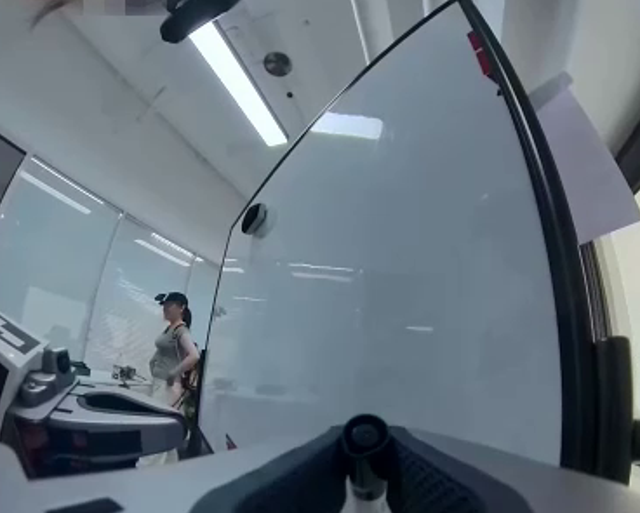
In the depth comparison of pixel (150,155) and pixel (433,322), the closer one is pixel (433,322).
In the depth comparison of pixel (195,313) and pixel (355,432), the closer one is pixel (355,432).
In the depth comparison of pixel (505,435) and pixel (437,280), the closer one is pixel (505,435).
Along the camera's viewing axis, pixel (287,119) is 263.7 centimetres out.
